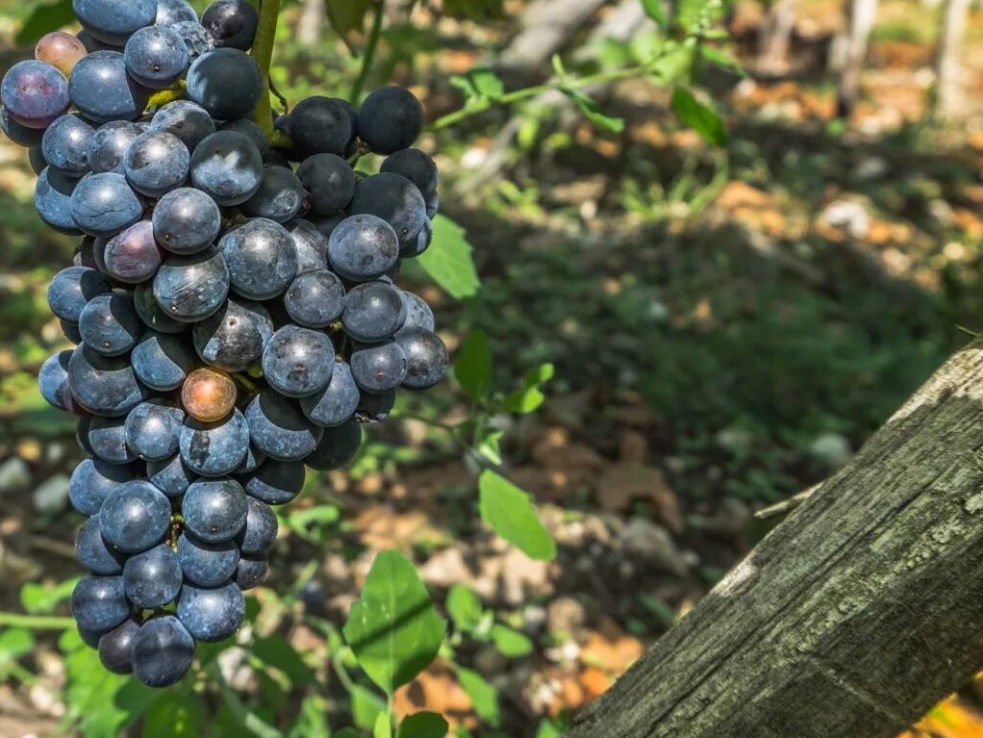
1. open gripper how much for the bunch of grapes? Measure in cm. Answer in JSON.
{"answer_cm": 9.5}
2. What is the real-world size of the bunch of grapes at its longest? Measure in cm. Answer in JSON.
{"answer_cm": 17.0}
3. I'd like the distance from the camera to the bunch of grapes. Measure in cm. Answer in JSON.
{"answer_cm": 26.3}
